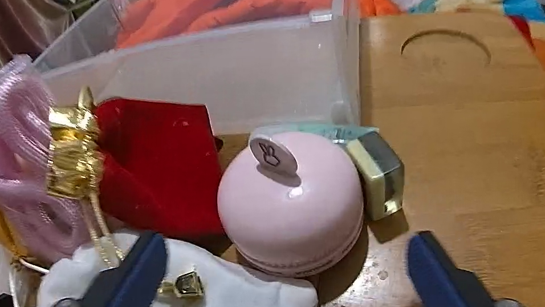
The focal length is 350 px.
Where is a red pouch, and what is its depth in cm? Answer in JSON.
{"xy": [162, 173], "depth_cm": 15.8}
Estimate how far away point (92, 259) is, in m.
0.121
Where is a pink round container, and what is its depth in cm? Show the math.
Location: (289, 197)
Endpoints: (218, 204), (362, 204)
Size in the image = 362 − 218 = 144 px
Physical size ≈ 5.8 cm
Distance from the camera = focal length × physical size ÷ size in the image = 350 × 5.8 ÷ 144 = 14.1 cm
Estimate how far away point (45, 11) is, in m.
1.550
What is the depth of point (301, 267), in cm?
13.4
